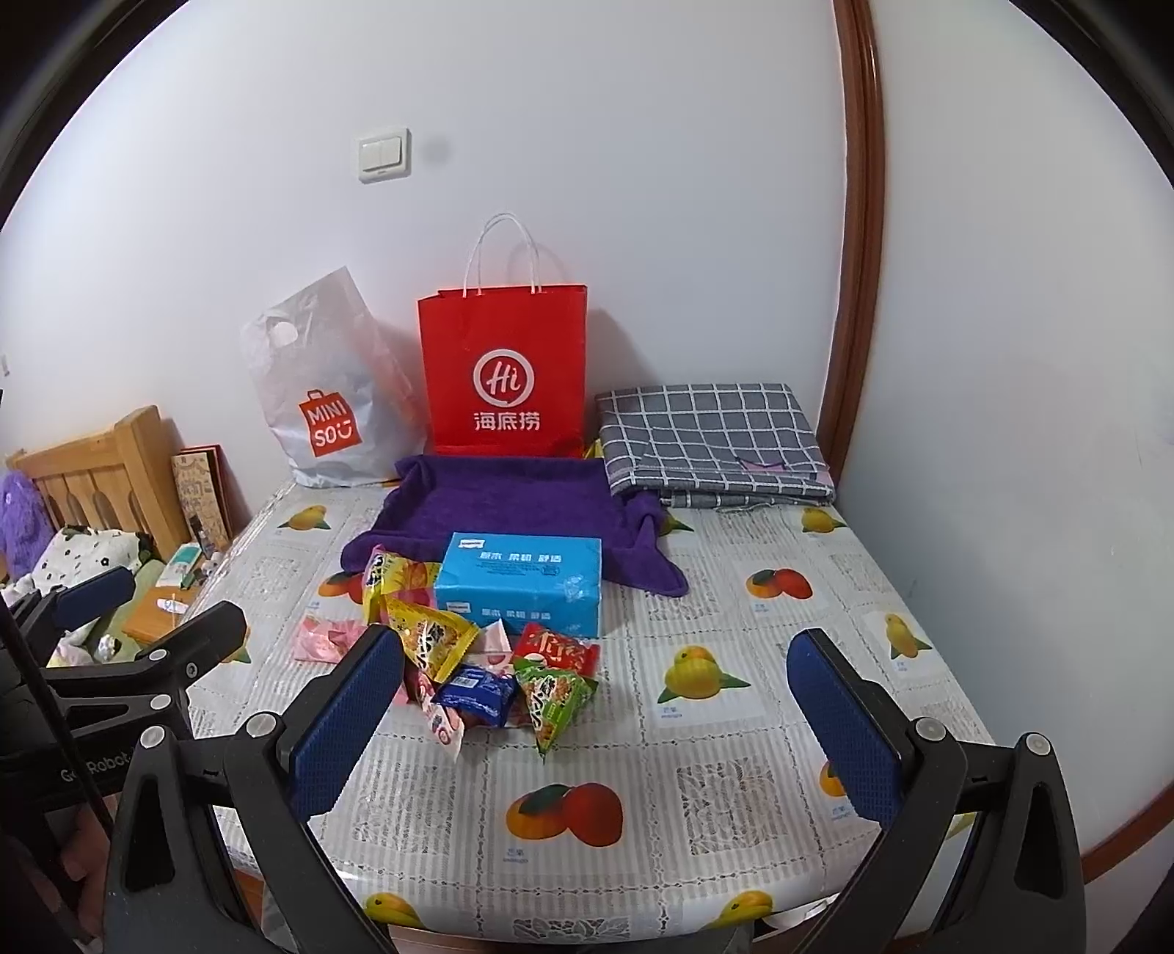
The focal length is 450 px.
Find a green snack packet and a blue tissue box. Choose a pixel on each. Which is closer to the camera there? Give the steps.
Green snack packet: at (556, 693), depth ≈ 30.2 cm
Blue tissue box: at (507, 577), depth ≈ 40.3 cm
Depths: 30.2 < 40.3
Closer: green snack packet
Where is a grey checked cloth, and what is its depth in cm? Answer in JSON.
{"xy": [706, 445], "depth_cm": 65.9}
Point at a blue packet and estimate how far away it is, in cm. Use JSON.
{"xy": [483, 693], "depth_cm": 31.4}
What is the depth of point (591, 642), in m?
0.42
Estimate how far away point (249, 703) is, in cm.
30.0
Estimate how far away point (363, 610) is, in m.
0.39
